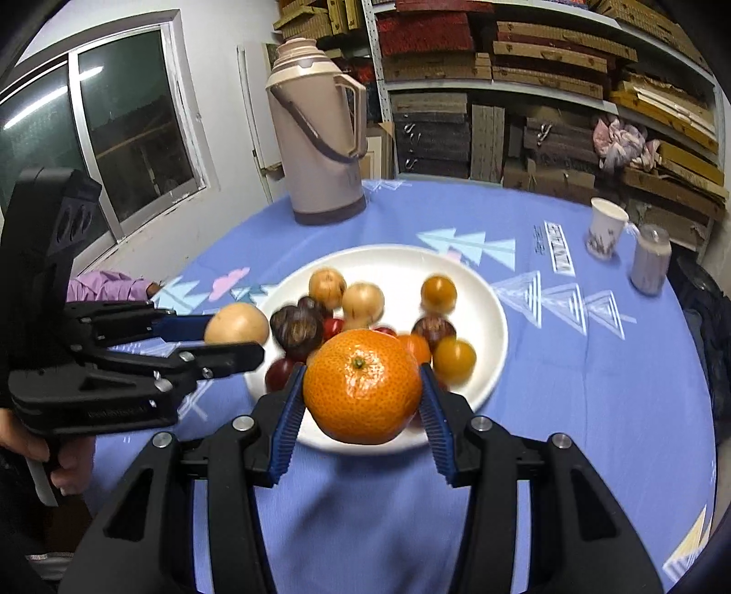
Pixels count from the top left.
Operator: Is point x=470, y=460 nearer to the camera than point x=132, y=264, or the other way round? Reply in plain English.
Robot: Point x=470, y=460 is closer to the camera.
Operator: Does the gap between the lens and point x=382, y=132 exceed 2 metres? Return a boolean.
Robot: False
Operator: Compute the depth of point x=303, y=73 in camera coordinates. Reply in plain English.
Robot: It's roughly 0.353 metres from the lens.
